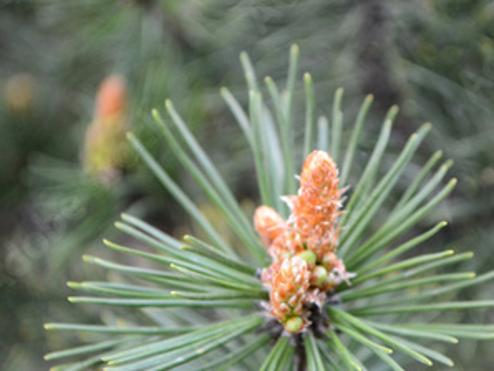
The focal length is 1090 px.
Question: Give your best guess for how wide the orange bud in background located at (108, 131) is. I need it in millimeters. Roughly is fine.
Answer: Probably around 9 mm.

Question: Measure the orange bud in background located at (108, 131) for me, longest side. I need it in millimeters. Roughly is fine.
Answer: It comes to about 27 mm.

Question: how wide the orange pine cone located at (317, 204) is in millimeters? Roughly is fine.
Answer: Something like 9 mm.

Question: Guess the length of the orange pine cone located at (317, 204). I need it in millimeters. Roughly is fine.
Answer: Roughly 20 mm at its longest.

